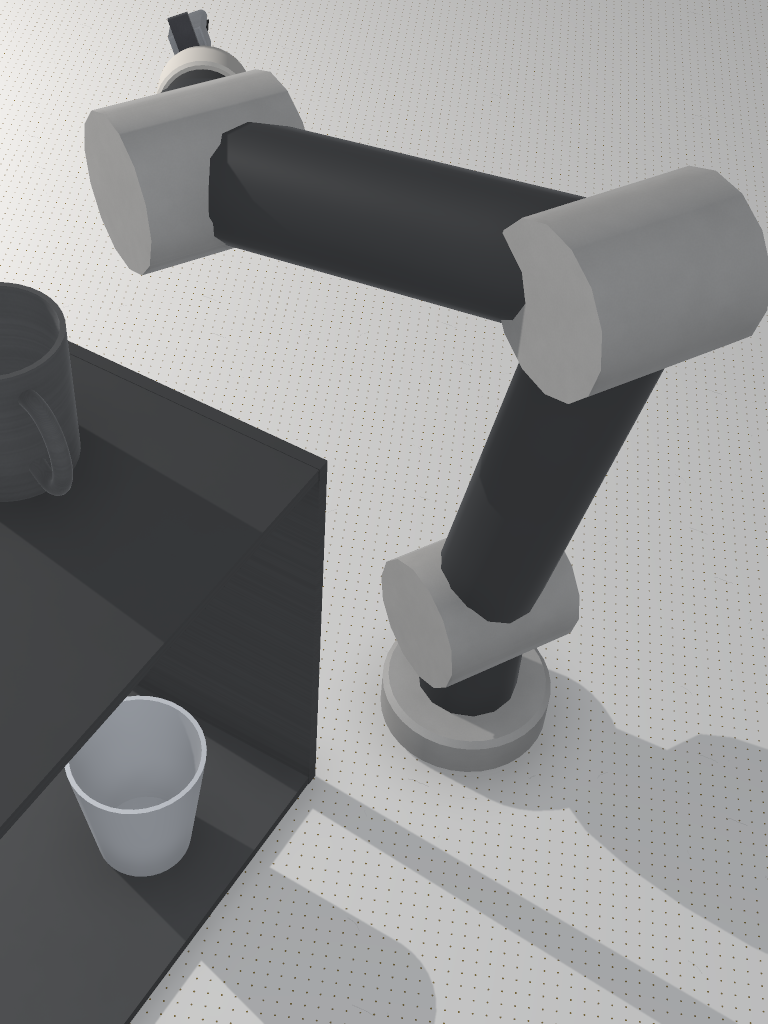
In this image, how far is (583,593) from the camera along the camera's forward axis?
119.5 centimetres

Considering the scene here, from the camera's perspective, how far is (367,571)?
1.198 metres

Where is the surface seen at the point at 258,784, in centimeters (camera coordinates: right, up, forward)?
(-8.5, -18.4, 105.3)

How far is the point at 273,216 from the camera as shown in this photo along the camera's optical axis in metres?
0.804

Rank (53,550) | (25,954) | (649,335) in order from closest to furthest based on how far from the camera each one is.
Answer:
(649,335) → (53,550) → (25,954)

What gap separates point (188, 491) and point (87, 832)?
1.014 feet

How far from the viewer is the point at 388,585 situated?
1.031 meters

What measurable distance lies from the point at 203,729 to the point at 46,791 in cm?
11.4

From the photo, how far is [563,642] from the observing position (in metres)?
1.161

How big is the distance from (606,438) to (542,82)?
0.979 metres

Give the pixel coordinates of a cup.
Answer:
(141, 777)

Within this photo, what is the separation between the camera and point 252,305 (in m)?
1.406

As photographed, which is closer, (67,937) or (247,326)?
(67,937)

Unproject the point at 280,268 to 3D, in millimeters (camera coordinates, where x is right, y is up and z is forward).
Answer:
(-96, 226, 1445)

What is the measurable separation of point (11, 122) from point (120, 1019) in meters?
0.978

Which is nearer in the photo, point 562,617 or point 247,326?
point 562,617

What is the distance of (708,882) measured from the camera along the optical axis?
1.030 meters

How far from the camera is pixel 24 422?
2.551 feet
